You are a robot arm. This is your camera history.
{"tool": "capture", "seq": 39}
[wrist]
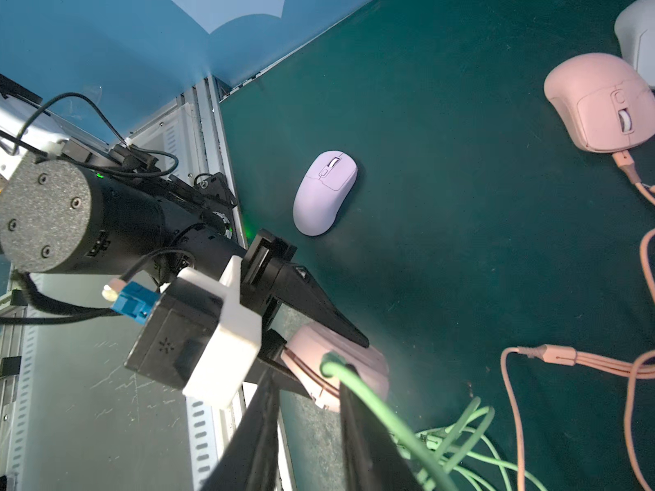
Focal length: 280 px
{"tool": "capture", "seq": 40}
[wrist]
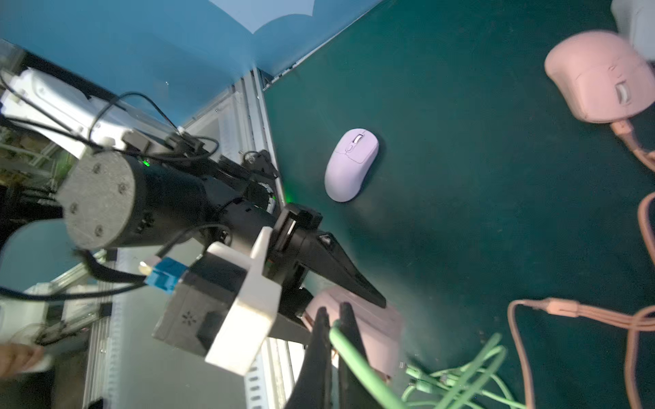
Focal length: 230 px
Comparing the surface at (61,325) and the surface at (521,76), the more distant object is the surface at (61,325).
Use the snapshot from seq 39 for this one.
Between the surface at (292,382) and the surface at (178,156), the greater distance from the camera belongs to the surface at (178,156).
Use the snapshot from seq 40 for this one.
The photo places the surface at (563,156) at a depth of 25.9 cm.
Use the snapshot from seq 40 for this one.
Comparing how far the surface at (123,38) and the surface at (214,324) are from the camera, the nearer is the surface at (214,324).
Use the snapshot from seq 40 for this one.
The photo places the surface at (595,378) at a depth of 20.8 cm.
